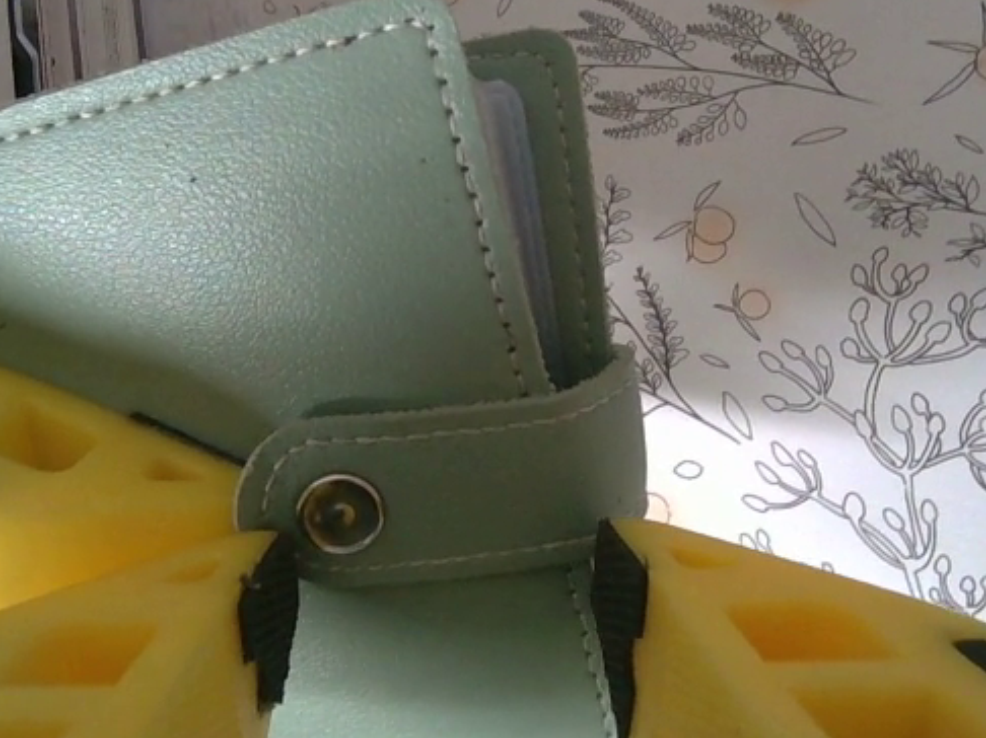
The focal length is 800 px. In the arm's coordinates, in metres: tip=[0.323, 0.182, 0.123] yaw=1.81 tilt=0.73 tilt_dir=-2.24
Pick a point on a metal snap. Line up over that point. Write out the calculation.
Metal snap: pixel (341, 518)
Where the gripper would land: (442, 558)
Gap right in the image ≈ -0.006 m
Gap up in the image ≈ 0.007 m
Image right, in the arm's axes = (cos(yaw), sin(yaw)) = (cos(1.81), sin(1.81)) = (-0.237, 0.972)
Image up, in the arm's axes = (-sin(yaw), cos(yaw)) = (-0.972, -0.237)
Move = gap right × image right + gap up × image up = -0.006 × (-0.237, 0.972) + 0.007 × (-0.972, -0.237) = (-0.005, -0.007) m
New position = tip + move = (0.323, 0.182) + (-0.005, -0.007) = (0.318, 0.175) m
Distance to move = √((-0.005)² + (-0.007)²) = 0.009 m
Lined up to begin with (within 0.02 m)? 0.009 < 0.02, so yes
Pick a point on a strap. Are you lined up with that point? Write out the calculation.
Strap: pixel (467, 481)
Where the gripper would land: (442, 558)
Gap right in the image ≈ 0.007 m
Gap up in the image ≈ 0.011 m
Image right, in the arm's axes = (cos(yaw), sin(yaw)) = (cos(1.81), sin(1.81)) = (-0.237, 0.972)
Image up, in the arm's axes = (-sin(yaw), cos(yaw)) = (-0.972, -0.237)
Move = gap right × image right + gap up × image up = 0.007 × (-0.237, 0.972) + 0.011 × (-0.972, -0.237) = (-0.012, 0.004) m
New position = tip + move = (0.323, 0.182) + (-0.012, 0.004) = (0.311, 0.186) m
Distance to move = √((-0.012)² + 0.004²) = 0.013 m
Lined up (within 0.02 m)? 0.013 < 0.02, so yes
